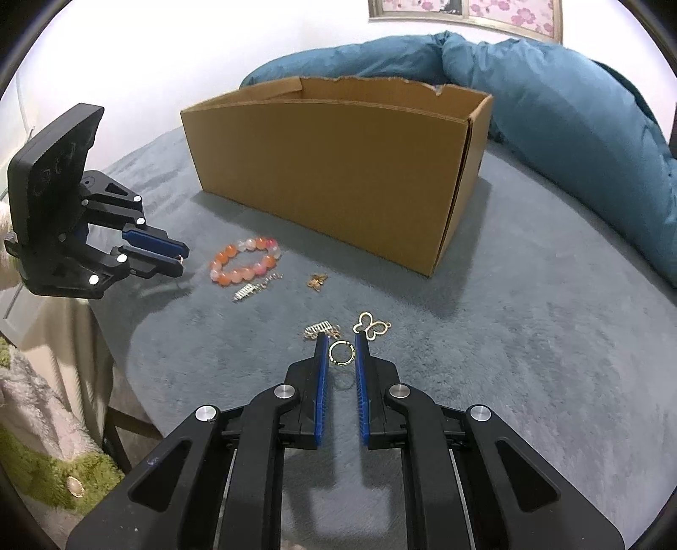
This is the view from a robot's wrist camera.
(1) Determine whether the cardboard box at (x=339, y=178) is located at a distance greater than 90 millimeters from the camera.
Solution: Yep
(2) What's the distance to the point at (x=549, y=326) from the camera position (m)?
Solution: 0.143 meters or so.
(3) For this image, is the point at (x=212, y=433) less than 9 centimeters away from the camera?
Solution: Yep
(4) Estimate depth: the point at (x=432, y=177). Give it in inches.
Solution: That's 4.8 inches.
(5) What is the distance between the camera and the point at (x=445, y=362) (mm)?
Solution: 135 millimeters or so.
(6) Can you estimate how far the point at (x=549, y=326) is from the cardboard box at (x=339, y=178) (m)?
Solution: roughly 0.181 meters
